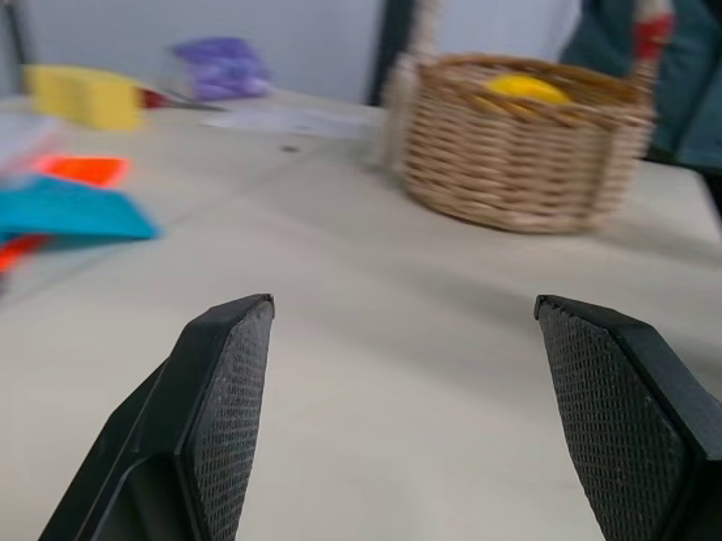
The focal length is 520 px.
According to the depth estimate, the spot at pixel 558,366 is ninety-six millimetres from the camera.
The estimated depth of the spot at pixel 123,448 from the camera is sixty millimetres.
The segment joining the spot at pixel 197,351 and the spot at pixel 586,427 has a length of sixty-two millimetres.
